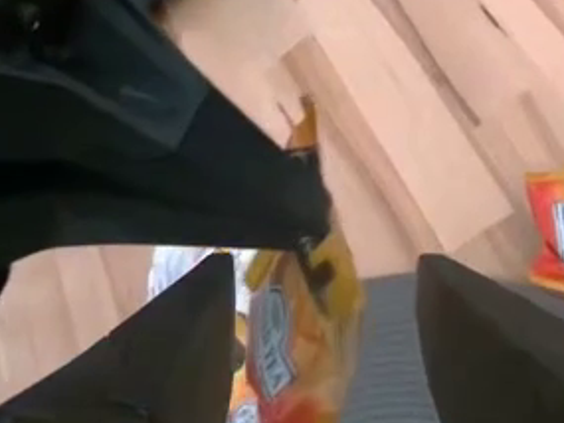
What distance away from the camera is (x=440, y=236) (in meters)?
0.35

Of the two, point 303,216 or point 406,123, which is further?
point 406,123

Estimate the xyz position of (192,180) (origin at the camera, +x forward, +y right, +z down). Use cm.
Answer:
(12.6, -1.8, -0.6)

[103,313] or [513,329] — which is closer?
[513,329]

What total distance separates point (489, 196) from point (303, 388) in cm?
22.8

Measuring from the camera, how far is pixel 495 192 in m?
0.34

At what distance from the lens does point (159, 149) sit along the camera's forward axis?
0.12m

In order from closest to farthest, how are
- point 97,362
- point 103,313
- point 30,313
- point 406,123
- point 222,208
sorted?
point 97,362
point 222,208
point 406,123
point 103,313
point 30,313

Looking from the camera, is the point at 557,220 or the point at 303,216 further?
the point at 557,220

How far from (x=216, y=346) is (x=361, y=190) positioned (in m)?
0.30

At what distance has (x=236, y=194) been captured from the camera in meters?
0.13

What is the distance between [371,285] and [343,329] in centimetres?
22.9

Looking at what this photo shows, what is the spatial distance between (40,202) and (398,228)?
262mm

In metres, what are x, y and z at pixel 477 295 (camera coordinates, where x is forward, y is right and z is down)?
(0.088, 0.027, 0.011)

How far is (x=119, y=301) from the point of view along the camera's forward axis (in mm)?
473

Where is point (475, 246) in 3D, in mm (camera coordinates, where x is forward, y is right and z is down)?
(338, 101, 18)

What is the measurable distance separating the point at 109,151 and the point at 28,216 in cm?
2.4

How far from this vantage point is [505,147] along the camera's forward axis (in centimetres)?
33.8

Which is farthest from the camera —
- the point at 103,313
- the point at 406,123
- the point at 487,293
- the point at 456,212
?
the point at 103,313

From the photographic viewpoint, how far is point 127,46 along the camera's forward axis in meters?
0.13

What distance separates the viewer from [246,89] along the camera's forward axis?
44.3cm

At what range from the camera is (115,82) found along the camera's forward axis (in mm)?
129

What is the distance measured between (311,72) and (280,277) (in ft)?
0.95
